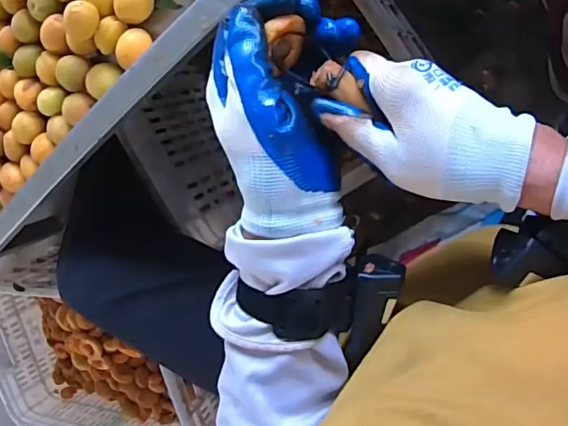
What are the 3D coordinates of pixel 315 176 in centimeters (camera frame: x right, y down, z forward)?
(1.9, -2.2, 31.6)

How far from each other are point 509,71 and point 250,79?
560 mm

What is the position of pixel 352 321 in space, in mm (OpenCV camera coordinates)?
(47, 75, 351)

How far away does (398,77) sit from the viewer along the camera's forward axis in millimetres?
286

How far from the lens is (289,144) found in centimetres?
30.1

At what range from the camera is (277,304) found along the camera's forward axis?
33.3cm

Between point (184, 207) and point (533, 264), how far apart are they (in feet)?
1.553

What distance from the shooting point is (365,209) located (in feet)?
2.780

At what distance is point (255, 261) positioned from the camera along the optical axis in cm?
32.4

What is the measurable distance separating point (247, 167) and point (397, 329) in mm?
146

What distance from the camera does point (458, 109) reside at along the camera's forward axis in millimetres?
281

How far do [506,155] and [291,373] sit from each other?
199mm

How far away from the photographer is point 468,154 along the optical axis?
277mm

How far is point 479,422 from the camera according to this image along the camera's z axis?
22.4 cm

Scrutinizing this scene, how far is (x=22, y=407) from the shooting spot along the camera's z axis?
39.95 inches

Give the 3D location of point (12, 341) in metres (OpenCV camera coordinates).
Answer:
(-0.596, 0.312, 1.031)

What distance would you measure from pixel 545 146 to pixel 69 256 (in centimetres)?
49.2
